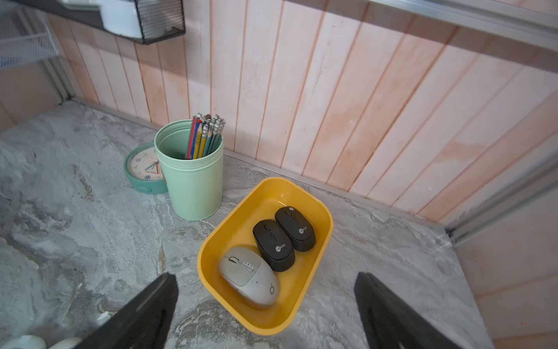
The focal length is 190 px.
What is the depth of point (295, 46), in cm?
36.9
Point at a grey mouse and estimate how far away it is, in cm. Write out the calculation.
Pixel: (247, 276)
Opposite edges: (225, 253), (277, 298)
Size in pixels = sqrt((277 - 225)^2 + (298 - 253)^2) = 69 px
True size: about 10.9 cm
Depth = focal length * true size / size in pixels = 190 * 10.9 / 69 = 30.0 cm
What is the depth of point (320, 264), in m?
0.385
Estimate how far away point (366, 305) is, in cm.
8.5
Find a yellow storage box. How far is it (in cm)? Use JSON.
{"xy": [265, 193], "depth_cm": 43.5}
